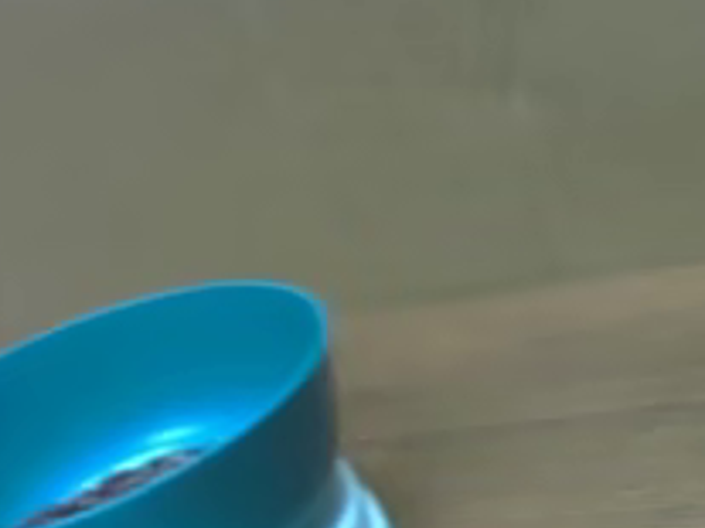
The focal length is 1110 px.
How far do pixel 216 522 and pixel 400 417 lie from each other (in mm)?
203

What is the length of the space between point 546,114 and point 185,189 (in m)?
0.233

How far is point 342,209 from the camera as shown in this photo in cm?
68.2

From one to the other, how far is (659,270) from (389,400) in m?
0.173

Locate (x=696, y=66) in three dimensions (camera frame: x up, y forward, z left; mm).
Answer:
(105, 564, -180)

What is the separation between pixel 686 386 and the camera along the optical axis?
0.494 meters

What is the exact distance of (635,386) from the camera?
509 mm

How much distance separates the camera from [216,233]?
722 mm

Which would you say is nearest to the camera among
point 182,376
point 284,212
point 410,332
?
point 182,376

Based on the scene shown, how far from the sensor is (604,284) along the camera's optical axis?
62.5 cm

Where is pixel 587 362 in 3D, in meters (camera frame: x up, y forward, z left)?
(-0.050, 0.545, -0.117)

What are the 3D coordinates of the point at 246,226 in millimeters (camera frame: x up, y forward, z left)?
(23, 713, 60)

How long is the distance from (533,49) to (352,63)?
104mm

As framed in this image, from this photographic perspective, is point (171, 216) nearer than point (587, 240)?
No

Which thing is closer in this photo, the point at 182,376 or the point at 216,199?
the point at 182,376

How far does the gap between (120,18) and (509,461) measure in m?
0.358

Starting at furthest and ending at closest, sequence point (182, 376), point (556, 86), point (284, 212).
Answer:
1. point (284, 212)
2. point (556, 86)
3. point (182, 376)

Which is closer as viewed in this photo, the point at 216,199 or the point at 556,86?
the point at 556,86

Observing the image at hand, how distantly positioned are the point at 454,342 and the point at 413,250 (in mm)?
82

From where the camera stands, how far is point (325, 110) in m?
0.658

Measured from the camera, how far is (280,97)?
2.183 ft

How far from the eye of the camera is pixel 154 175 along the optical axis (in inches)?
28.39

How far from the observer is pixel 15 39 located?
28.16 inches
